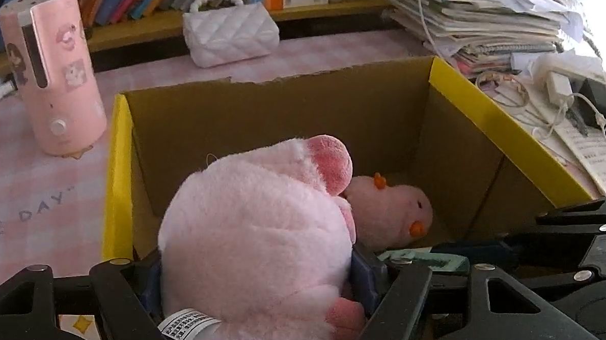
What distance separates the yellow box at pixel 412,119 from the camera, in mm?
302 millimetres.

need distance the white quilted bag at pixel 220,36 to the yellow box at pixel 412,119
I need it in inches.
11.6 inches.

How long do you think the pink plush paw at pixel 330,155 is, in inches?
0.8 inches.

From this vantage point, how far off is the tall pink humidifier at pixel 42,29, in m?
0.286 metres.

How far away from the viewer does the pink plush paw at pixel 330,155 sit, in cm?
12.8 centimetres.

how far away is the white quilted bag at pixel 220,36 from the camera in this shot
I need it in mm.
495 millimetres.

